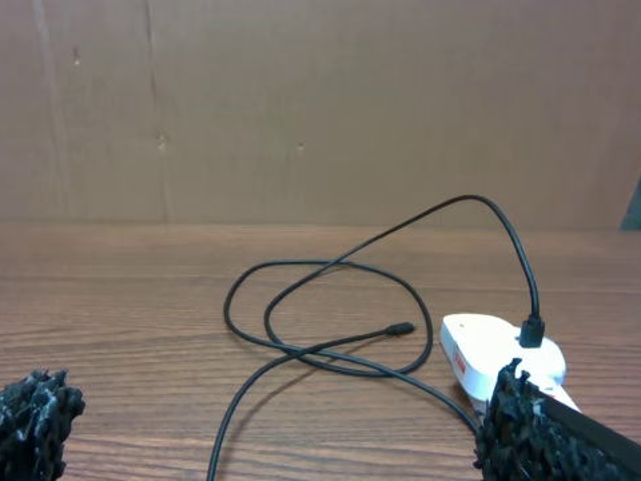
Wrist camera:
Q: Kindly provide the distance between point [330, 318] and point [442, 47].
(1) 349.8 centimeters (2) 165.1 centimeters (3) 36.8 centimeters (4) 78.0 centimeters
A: (3)
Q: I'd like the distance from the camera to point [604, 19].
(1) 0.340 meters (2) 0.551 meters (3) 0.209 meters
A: (2)
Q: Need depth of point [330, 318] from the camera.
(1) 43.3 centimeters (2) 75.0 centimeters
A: (1)
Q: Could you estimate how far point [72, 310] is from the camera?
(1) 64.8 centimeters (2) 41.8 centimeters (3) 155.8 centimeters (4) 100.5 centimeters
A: (2)
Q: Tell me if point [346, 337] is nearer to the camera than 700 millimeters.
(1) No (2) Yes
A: (2)
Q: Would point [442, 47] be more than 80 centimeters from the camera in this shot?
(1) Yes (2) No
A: (2)
